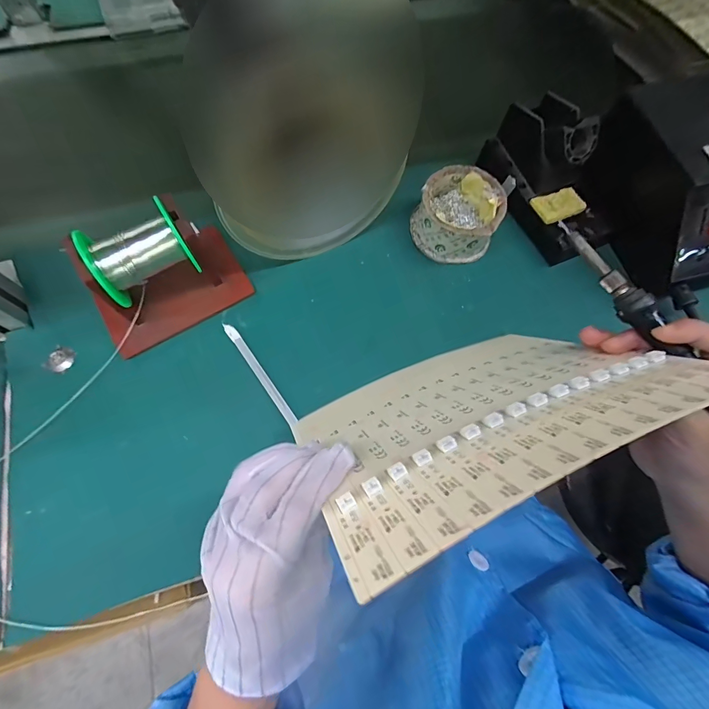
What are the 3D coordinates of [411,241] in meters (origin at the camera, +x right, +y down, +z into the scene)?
(0.064, -0.125, 0.408)

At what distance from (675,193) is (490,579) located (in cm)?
38.5

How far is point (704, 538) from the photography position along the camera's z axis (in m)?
0.263

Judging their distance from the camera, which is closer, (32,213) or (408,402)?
(408,402)

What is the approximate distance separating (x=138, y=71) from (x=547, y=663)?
79.6 centimetres

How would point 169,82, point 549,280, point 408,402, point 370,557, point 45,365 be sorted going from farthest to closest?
point 169,82, point 549,280, point 45,365, point 408,402, point 370,557

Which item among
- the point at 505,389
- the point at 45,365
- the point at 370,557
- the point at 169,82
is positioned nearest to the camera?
the point at 370,557

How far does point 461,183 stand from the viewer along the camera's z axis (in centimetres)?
40.2

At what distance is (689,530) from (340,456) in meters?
0.273

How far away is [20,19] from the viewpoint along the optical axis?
530mm

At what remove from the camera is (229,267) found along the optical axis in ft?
1.259

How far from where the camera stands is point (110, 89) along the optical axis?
0.550 m

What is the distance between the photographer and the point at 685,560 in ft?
0.932

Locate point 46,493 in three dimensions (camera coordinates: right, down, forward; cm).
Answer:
(-25.2, 11.4, 30.1)

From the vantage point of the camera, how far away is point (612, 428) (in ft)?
0.549

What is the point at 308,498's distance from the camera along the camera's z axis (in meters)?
0.190

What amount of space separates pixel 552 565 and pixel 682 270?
1.074 ft

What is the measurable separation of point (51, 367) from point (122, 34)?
51.0 centimetres

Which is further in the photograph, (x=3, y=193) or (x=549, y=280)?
(x=3, y=193)

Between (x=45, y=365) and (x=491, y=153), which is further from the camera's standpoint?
(x=491, y=153)

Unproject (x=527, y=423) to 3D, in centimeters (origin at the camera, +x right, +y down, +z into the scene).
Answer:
(9.1, 3.6, 19.4)

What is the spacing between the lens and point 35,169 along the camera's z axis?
57.8cm

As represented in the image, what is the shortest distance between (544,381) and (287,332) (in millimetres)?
239
